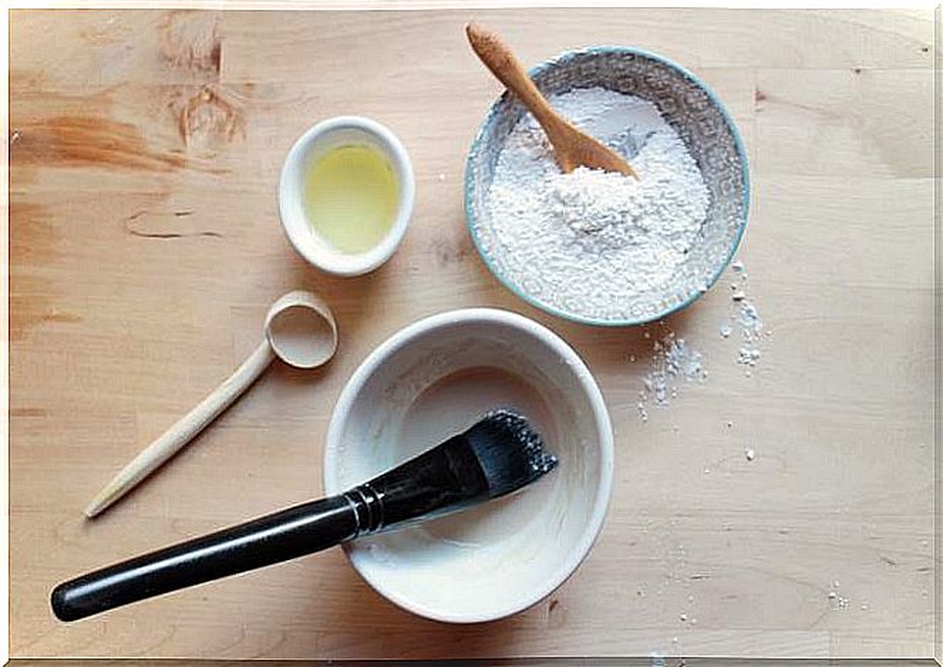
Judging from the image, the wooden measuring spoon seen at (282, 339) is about 0.11m long.
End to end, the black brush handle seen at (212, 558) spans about 0.10m.
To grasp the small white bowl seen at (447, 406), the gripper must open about 0.10m.
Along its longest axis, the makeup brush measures 0.17m.
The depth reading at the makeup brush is 0.57m.
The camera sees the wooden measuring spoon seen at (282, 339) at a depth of 0.64m.
